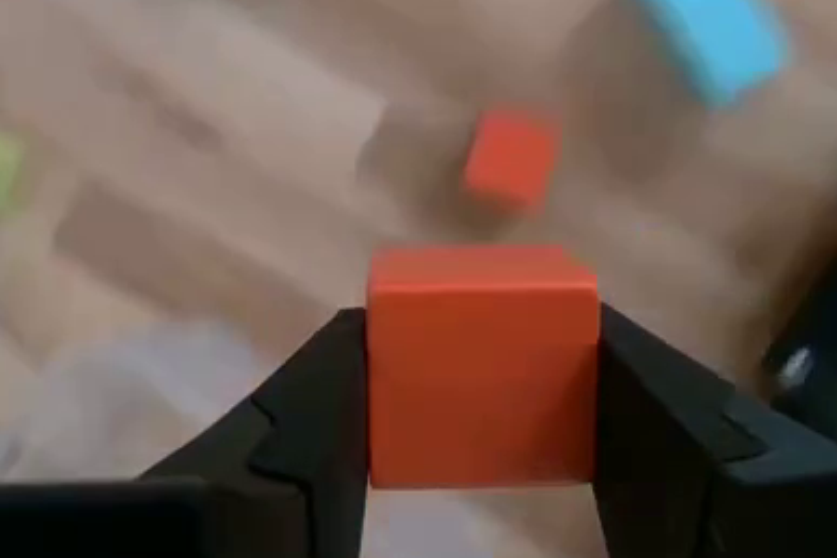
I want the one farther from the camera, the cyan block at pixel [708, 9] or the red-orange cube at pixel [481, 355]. the cyan block
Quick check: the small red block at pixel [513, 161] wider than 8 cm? no
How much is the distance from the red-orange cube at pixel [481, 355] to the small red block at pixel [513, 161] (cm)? 18.0 cm
